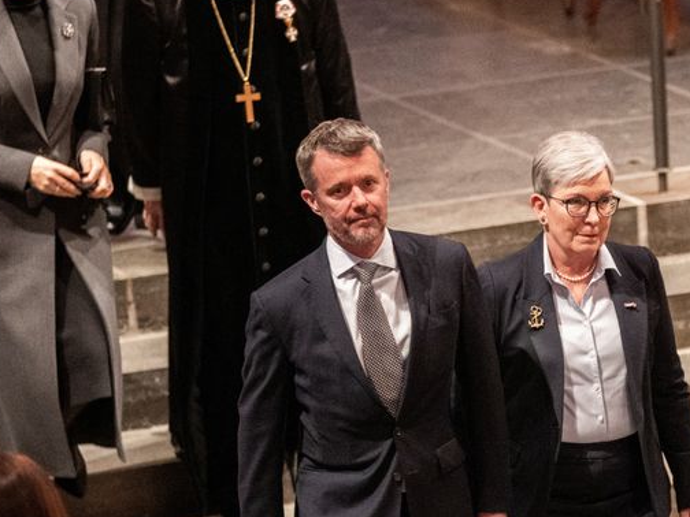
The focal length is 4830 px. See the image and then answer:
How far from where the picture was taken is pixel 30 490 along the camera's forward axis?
25.1ft

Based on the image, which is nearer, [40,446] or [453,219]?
[40,446]

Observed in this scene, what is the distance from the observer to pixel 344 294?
9.52m

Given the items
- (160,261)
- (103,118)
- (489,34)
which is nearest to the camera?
(103,118)

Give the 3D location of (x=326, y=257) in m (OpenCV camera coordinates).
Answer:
(-0.04, 0.00, 9.57)

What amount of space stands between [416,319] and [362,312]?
0.36 feet

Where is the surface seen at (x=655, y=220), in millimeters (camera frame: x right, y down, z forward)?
(969, -118, 15088)

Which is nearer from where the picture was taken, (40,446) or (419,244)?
(419,244)

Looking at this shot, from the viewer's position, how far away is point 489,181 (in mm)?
15878

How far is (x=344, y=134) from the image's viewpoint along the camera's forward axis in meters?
9.30

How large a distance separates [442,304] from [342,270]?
21 centimetres

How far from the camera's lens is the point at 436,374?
9522 mm

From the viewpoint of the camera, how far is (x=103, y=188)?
38.2 feet

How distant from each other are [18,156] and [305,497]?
2.06m

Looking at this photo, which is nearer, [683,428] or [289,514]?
[683,428]

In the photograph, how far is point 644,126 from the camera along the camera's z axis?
16.9 meters

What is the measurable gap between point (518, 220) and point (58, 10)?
3471 millimetres

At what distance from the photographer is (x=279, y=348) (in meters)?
9.51

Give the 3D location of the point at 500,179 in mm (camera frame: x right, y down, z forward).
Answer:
(512, -259, 15893)

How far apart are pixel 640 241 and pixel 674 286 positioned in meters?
0.41

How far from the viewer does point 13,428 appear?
11833 mm

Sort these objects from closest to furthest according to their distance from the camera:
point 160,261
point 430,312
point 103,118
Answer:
point 430,312, point 103,118, point 160,261

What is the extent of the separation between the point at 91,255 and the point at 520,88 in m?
6.45
